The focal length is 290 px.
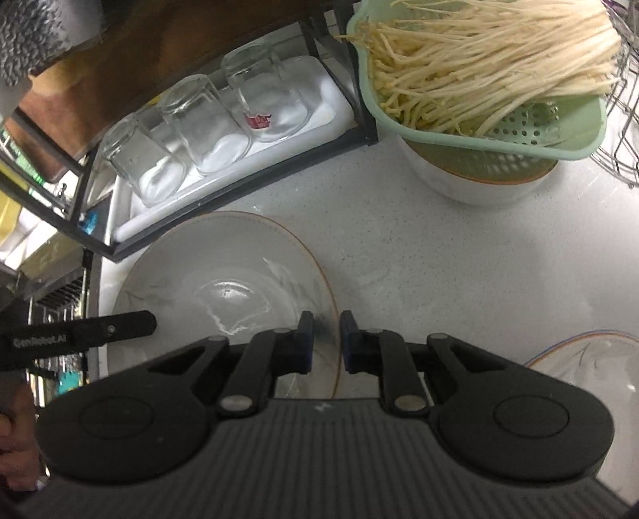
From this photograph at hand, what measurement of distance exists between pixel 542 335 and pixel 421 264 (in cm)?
9.9

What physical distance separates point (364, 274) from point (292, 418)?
14.7cm

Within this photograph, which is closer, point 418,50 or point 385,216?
point 418,50

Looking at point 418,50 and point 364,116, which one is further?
point 364,116

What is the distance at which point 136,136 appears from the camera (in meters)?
0.223

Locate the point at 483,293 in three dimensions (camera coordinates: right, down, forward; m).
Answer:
(0.103, 0.032, 0.168)

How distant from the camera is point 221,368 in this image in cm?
7.6

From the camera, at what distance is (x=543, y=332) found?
146 mm

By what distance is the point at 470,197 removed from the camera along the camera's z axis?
0.160 meters

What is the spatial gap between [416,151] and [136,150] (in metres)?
0.249

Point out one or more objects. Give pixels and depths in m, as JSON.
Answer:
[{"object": "white bowl", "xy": [459, 180], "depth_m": 0.139}]

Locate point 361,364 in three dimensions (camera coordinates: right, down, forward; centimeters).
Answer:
(1.3, 4.1, 9.3)

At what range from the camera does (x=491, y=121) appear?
0.404 feet

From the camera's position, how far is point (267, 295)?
7.15 inches

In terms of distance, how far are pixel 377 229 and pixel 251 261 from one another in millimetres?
89

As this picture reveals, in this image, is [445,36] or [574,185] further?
[574,185]

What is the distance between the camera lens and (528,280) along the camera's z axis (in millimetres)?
163

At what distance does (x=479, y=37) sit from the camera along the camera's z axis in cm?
10.4
